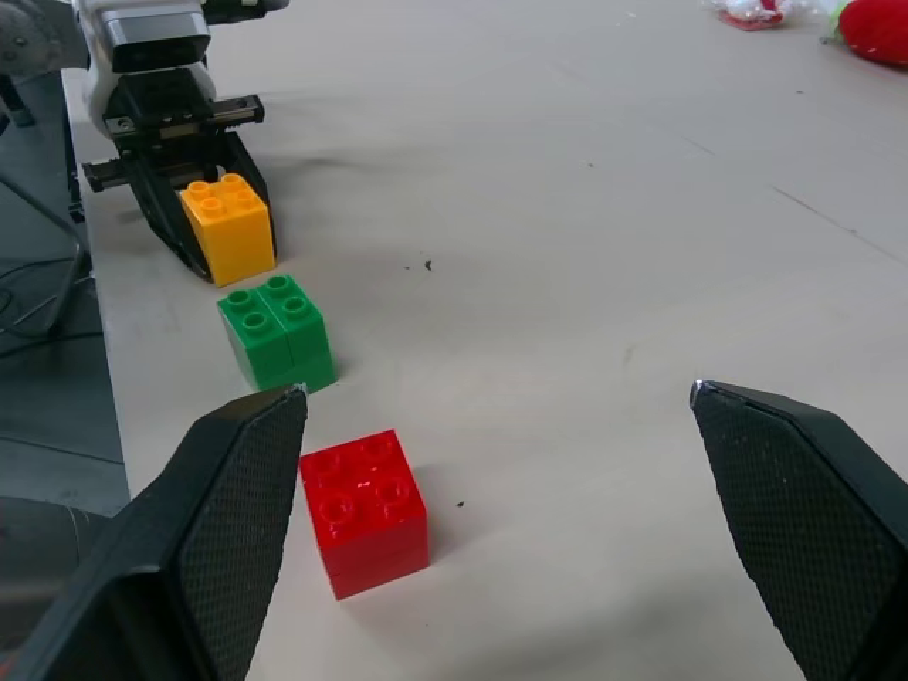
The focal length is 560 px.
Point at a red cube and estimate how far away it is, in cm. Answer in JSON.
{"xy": [363, 500], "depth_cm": 15.6}
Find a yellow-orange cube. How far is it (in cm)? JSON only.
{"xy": [229, 216], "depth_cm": 25.1}
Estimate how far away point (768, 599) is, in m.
0.080
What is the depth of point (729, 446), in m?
0.088
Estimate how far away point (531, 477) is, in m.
0.197
